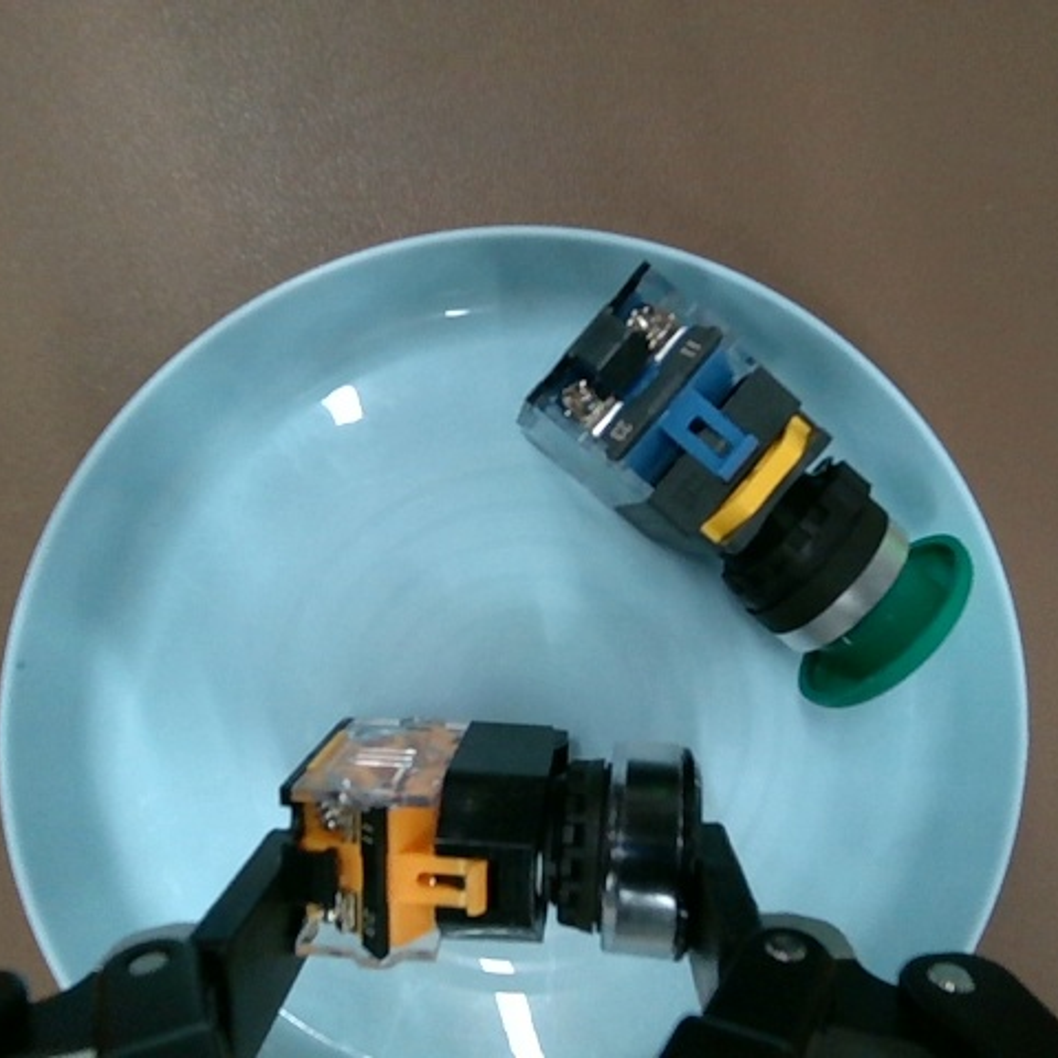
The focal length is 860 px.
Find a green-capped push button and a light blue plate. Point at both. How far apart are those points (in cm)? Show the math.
Green-capped push button: pixel (757, 494), depth ≈ 13.3 cm
Light blue plate: pixel (170, 594), depth ≈ 16.4 cm
Gap across the image ≈ 10.7 cm
Depth gap = 16.4 - 13.3 = 3.1 cm
Total distance = √(gap across the image² + depth gap²) = √(10.7² + 3.1²) = 11.1 cm
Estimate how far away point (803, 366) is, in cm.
15.5
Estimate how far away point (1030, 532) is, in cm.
17.6
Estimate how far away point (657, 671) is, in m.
0.171
